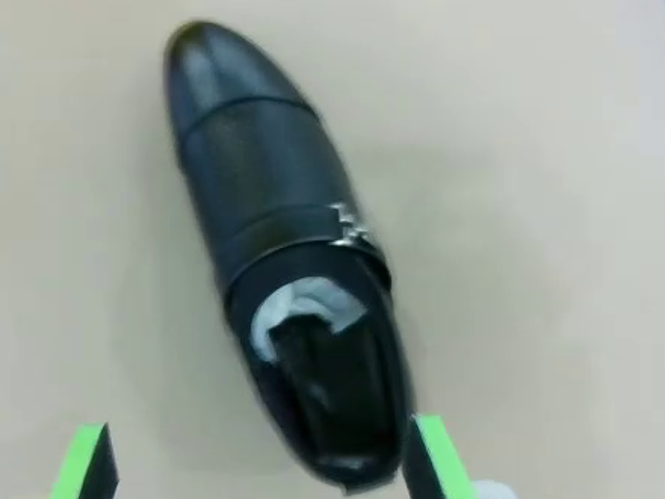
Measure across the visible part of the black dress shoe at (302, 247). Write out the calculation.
Physical span ≈ 7.1 cm
Opposite edges: (217, 274), (366, 228)
Span in pixels = √((366 − 217)² + (274 − 228)²) = 156 px
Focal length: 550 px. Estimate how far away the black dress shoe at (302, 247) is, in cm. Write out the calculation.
Depth = focal length × physical span / span in pixels = 550 × 7.1 / 156 = 25.0 cm
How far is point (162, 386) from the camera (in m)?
0.337
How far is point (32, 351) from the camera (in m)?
0.345
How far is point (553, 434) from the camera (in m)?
0.314
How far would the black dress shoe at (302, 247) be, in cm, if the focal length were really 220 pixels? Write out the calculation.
Depth = focal length × physical span / span in pixels = 220 × 7.1 / 156 = 10.0 cm
